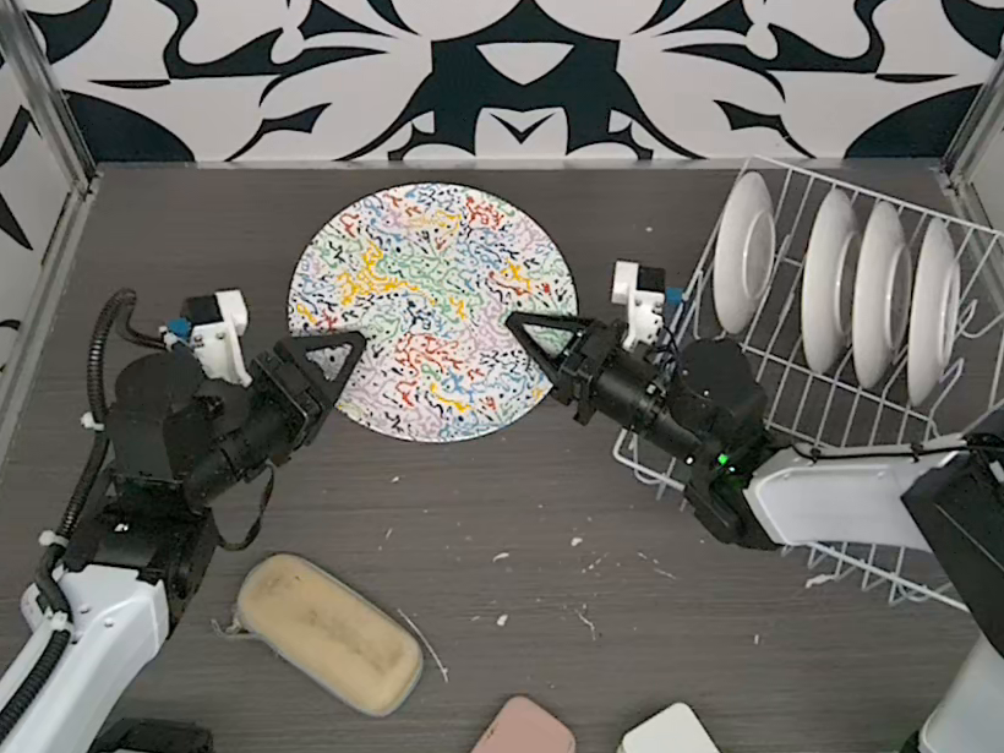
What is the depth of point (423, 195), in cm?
88.4
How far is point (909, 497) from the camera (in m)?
0.52
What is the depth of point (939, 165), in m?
1.28
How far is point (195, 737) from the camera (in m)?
0.67
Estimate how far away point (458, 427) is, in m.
0.77
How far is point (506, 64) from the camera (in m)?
1.18
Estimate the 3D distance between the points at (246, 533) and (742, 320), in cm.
57.4
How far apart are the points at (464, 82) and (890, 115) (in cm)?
56.7
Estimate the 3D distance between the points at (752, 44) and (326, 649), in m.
0.85
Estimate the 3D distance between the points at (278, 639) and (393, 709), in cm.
12.0
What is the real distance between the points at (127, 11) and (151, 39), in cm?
4.4
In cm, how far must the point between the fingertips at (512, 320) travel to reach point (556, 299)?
4.5
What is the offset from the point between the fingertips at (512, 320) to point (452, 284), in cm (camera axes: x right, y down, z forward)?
-5.4, -3.2, 1.3
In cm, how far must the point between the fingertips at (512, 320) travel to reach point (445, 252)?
9.0
